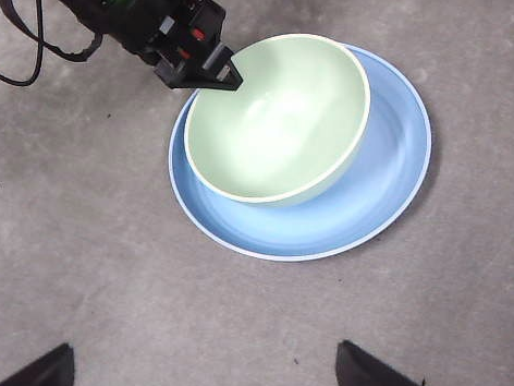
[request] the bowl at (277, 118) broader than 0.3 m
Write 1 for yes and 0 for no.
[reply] 0
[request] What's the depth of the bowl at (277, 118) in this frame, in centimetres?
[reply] About 41.1 cm
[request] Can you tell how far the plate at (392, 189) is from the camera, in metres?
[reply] About 0.368 m
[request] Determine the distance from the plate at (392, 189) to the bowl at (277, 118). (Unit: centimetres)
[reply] About 11.1 cm
